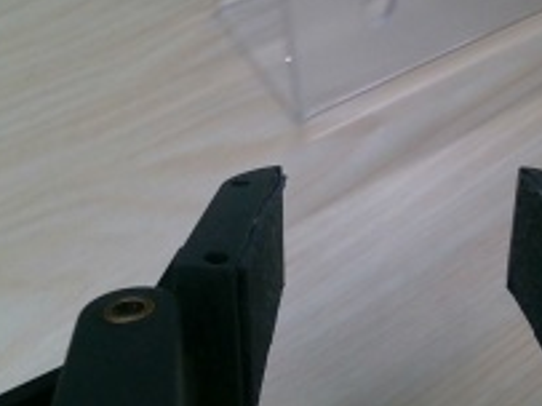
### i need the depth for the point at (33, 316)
Its depth is about 16.4 centimeters.

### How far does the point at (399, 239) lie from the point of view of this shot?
The camera is 16.2 centimeters from the point at (399, 239).

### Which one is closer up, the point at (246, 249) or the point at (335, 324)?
The point at (246, 249) is nearer the lens.

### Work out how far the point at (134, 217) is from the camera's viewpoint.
Somewhere near 17.7 centimeters.

